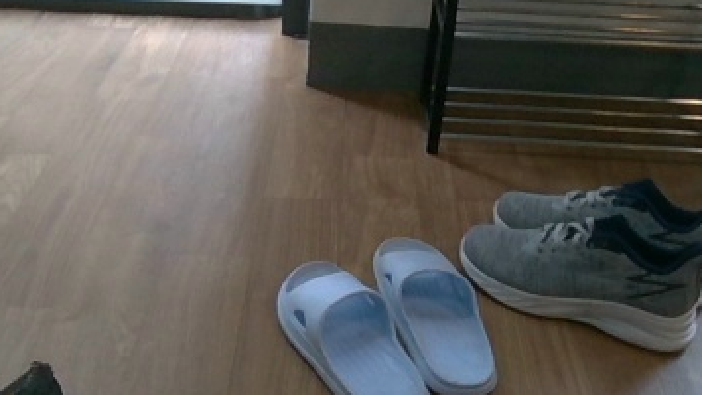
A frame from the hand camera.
- Is the grey knit sneaker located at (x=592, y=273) thinner than 20 cm across?
- Yes
- With respect to the camera, is the grey knit sneaker moved farther or closer when it's brought to the rack located at (x=693, y=125)?
- Farther
- Which direction on screen, down or up, brings the grey knit sneaker to the rack located at (x=693, y=125)?
- Up
- Which way should someone move the rack located at (x=693, y=125) so it appears centred left-to-right in the photo, with the camera unchanged?
- Left
